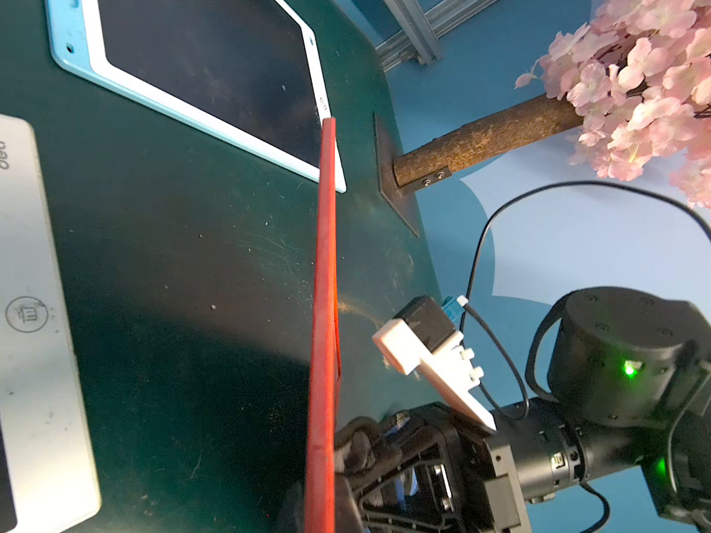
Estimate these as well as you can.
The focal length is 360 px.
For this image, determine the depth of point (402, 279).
Looks like 493 millimetres.
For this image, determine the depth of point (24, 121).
Looks like 136 millimetres.
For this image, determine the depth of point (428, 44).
Looks like 610 millimetres.
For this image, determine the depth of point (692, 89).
Looks like 394 millimetres.
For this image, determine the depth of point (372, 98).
Looks like 555 millimetres.
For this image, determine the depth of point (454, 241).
Looks like 679 millimetres.
